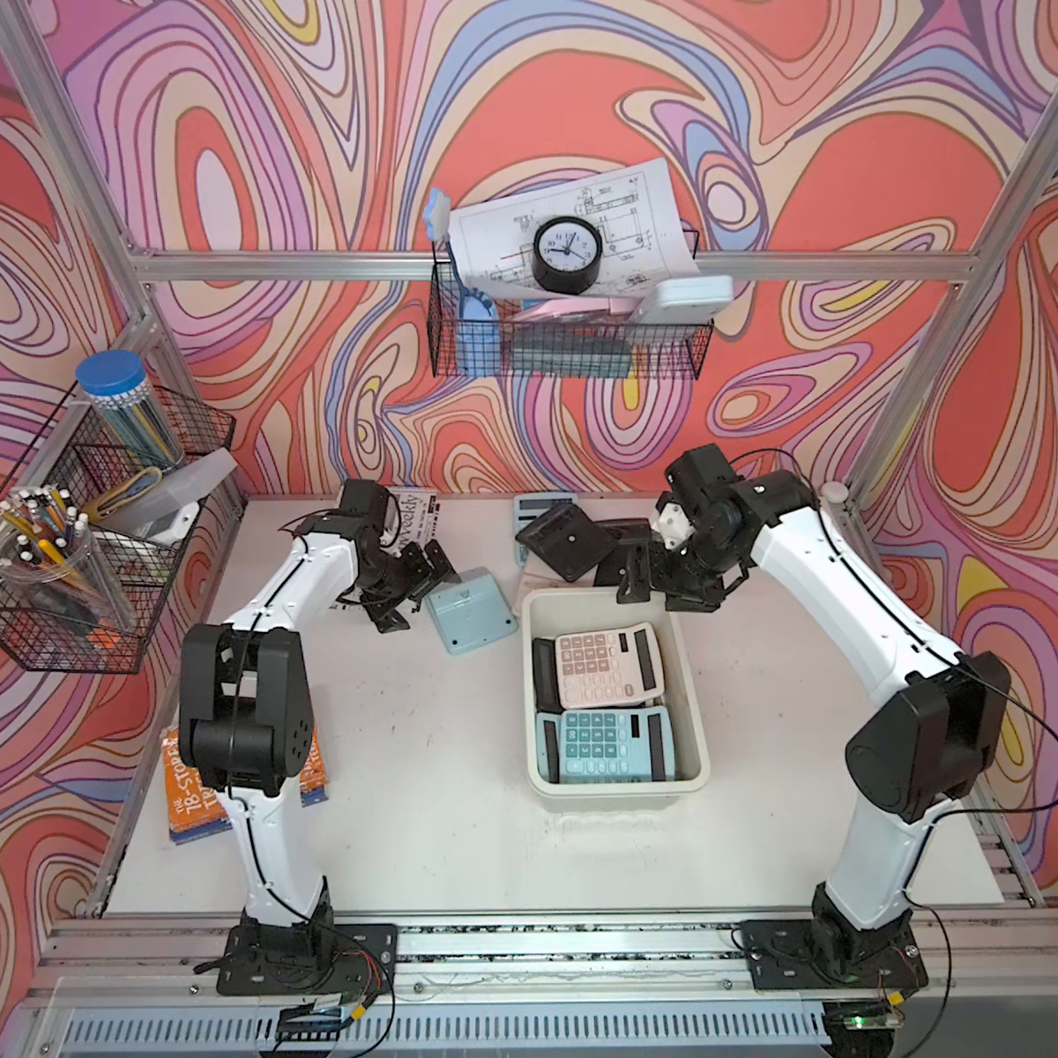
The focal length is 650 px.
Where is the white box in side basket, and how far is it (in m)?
(166, 513), 0.736 m
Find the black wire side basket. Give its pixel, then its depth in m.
(73, 563), 0.625 m
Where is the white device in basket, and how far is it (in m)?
(683, 298), 0.719 m
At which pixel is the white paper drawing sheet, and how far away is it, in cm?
(618, 231), 84.6 cm
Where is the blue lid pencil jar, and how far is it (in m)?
(116, 382), 0.703 m
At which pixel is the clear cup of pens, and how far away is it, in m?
(42, 542), 0.571 m
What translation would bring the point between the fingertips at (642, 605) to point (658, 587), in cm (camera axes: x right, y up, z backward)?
-0.3, 2.8, 10.6
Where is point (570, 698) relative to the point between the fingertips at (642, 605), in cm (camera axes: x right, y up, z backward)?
-8.8, -13.4, -5.8
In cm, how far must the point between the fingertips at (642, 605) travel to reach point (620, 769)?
21.2
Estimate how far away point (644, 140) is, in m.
0.82
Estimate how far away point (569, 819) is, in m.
0.85
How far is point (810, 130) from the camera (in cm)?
80.9
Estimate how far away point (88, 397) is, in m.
0.71
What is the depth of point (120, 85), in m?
0.76
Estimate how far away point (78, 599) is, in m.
0.67
